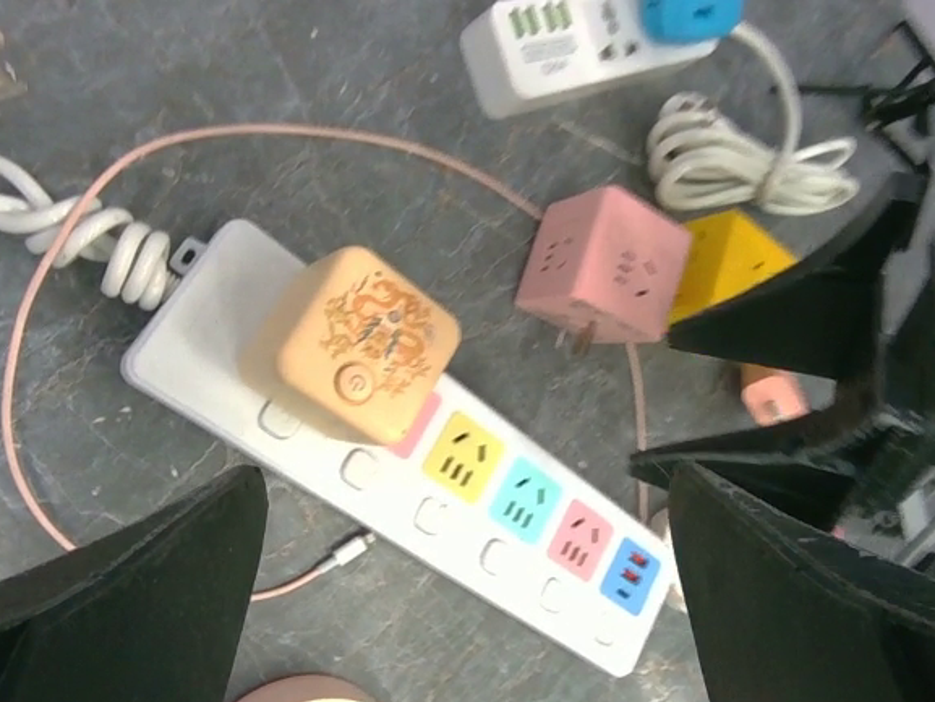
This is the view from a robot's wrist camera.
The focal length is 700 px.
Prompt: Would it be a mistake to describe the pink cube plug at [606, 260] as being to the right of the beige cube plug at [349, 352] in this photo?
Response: No.

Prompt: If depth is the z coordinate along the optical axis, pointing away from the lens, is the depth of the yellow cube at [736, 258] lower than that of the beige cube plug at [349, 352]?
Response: No.

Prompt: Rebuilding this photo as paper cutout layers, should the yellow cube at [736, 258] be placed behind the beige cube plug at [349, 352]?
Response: Yes.

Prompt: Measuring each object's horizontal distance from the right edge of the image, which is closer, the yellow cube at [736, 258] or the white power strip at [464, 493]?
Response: The yellow cube.

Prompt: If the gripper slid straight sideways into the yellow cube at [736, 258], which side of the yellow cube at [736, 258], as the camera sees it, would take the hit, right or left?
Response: Left.

